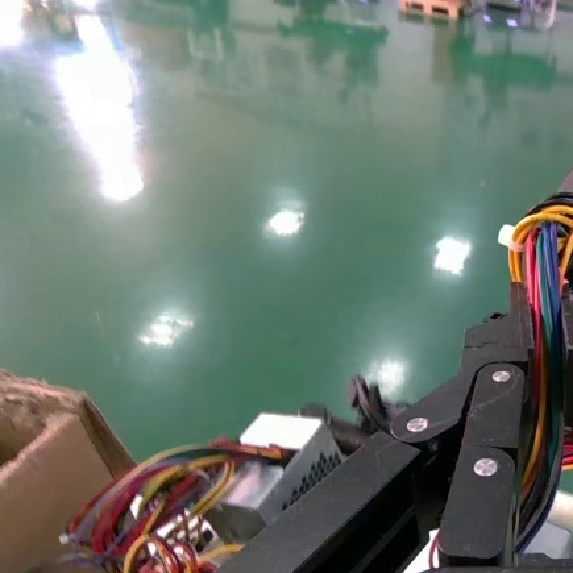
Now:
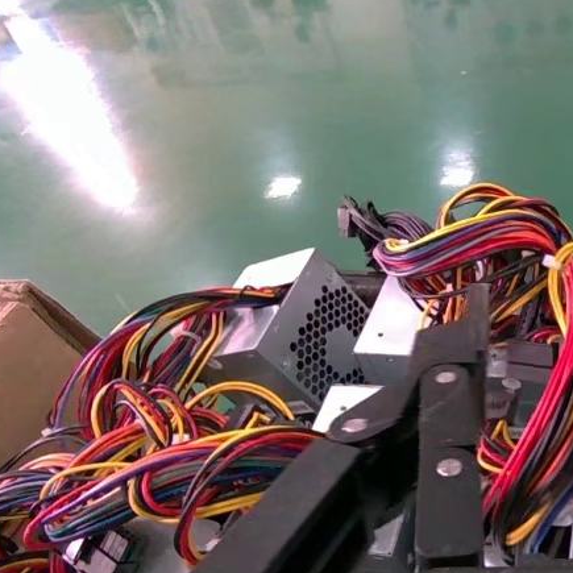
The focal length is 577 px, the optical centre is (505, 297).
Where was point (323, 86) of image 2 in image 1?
[351, 154]
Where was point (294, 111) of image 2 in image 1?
[318, 170]
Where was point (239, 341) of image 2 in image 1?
[243, 494]
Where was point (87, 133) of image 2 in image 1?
[118, 140]
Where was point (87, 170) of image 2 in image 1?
[107, 176]
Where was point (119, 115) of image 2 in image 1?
[153, 131]
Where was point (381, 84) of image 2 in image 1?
[405, 167]
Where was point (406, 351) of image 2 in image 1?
hidden
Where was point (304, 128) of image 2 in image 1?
[323, 189]
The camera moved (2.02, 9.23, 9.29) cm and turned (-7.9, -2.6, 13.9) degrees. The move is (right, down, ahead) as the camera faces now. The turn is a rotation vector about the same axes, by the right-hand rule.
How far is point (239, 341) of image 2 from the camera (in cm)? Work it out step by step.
Match in image 1: (243, 494)
Lens distortion: small
Without the rotation = (243, 494) rotated by (7.9, 2.6, -13.9) degrees = (326, 457)
Disparity in y = 457 - 341 = 116 px
Pixels from centre = 457 - 297 = 160 px
Depth = (focal length · move down - pixels from centre · move ahead) / disparity = (577 · 9.23 - 160 · 9.29) / 116 = (5325.71 - 1486.4) / 116 = 3839.31 / 116 = 33.1 cm
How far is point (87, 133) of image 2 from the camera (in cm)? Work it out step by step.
Match in image 1: (118, 140)
Lens distortion: too large to triangulate
Depth ≈ 269.3 cm
